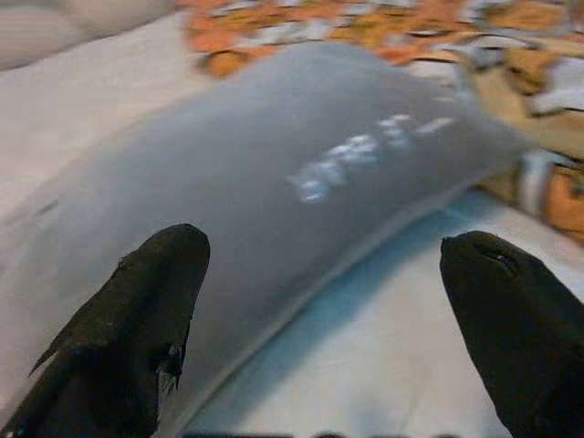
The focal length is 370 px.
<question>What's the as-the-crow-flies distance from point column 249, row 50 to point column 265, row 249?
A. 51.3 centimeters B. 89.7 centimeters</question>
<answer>A. 51.3 centimeters</answer>
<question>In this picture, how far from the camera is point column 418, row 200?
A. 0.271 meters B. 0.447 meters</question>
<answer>A. 0.271 meters</answer>
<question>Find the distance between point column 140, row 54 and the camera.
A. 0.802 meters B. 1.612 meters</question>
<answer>A. 0.802 meters</answer>
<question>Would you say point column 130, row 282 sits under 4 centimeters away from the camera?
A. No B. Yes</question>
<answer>A. No</answer>
